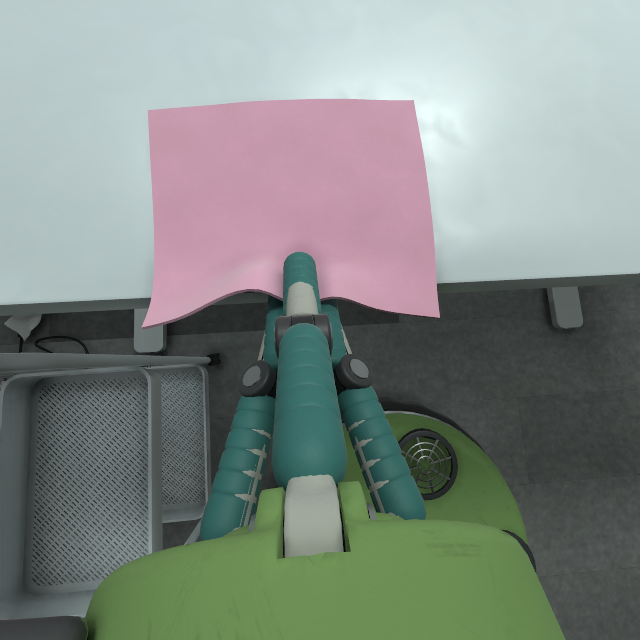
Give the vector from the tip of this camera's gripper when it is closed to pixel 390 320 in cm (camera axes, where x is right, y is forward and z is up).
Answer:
(21.8, 77.7, -1.2)

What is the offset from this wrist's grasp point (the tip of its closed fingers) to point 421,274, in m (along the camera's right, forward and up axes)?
(0.056, 0.012, 0.011)

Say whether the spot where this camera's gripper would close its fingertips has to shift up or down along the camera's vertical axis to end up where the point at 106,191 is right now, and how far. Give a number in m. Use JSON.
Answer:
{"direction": "up", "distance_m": 0.051}

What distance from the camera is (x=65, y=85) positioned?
0.500 feet

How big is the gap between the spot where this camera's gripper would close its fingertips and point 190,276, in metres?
0.05

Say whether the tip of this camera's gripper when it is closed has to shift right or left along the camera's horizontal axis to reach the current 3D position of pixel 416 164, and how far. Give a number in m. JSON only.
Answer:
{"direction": "right", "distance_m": 0.057}

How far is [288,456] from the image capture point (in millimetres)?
51

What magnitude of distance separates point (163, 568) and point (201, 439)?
2.767ft

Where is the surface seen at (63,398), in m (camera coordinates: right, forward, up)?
(-0.449, 0.534, -0.137)

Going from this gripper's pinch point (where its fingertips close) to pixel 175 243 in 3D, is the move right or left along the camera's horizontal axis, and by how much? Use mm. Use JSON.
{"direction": "left", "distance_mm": 60}

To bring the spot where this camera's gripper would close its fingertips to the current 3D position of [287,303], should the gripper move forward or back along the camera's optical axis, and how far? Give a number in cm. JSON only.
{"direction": "back", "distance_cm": 2.7}

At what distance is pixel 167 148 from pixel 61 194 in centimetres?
5.4

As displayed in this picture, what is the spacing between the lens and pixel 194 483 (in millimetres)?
770

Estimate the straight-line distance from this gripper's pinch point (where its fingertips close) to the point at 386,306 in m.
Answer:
0.04

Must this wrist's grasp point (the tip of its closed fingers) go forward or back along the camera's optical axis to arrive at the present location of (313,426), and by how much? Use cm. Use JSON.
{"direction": "back", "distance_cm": 7.8}

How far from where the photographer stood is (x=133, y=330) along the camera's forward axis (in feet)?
2.86

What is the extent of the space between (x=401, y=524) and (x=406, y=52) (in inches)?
8.41

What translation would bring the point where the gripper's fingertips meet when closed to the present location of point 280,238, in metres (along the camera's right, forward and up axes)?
(-0.011, 0.013, 0.029)

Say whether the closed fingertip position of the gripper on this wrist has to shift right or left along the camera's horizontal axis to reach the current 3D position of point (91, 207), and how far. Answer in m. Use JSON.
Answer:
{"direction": "left", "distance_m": 0.101}

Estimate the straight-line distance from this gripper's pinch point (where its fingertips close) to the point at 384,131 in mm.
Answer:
98
